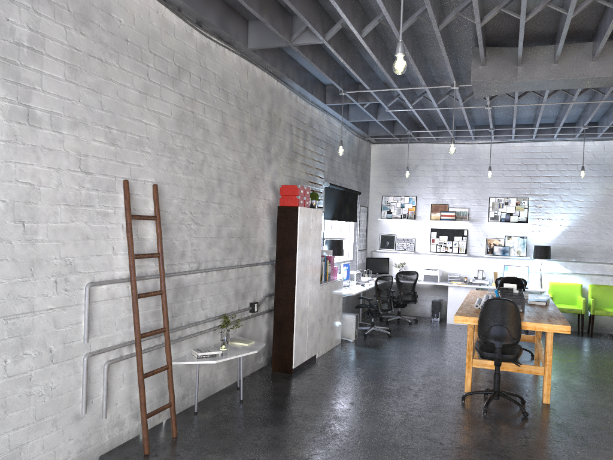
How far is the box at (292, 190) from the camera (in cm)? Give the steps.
Edge pixels: (279, 189), (304, 191)
True span: about 30.8 cm
Apparent span = sqrt((304 - 279)^2 + (191 - 189)^2) = 25 px
Focal length: about 530 px
Depth = focal length * true span / apparent span = 530 * 30.8 / 25 = 653.0 cm
